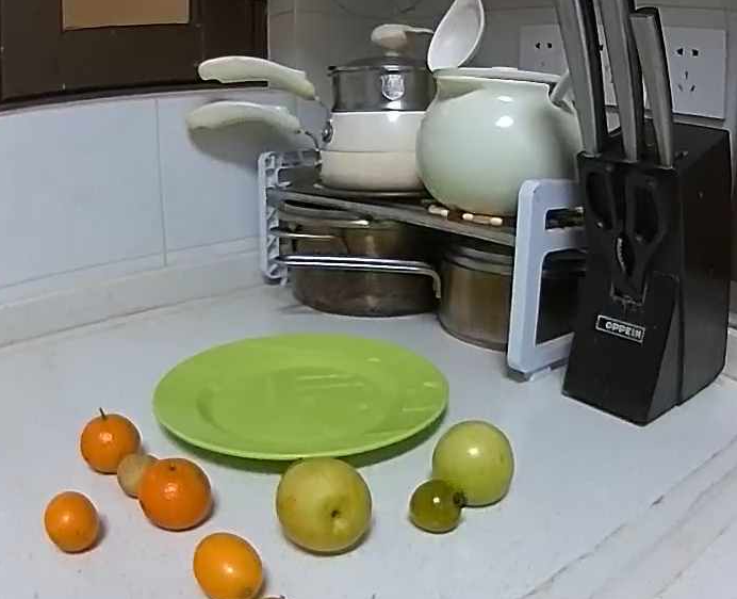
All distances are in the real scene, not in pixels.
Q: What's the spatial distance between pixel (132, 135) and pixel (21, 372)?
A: 29.4 centimeters.
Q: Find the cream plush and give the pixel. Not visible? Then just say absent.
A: absent
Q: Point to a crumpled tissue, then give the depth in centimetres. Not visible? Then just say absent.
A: absent
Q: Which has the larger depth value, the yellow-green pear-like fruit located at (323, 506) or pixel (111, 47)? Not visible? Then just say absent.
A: Pixel (111, 47).
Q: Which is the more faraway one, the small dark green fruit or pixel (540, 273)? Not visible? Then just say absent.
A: Pixel (540, 273).
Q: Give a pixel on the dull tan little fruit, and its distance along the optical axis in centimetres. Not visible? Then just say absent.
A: (135, 473), 36.3 centimeters
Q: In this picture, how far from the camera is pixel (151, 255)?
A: 74.7 centimeters.
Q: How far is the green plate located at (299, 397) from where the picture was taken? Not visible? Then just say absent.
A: 50.6 centimeters.
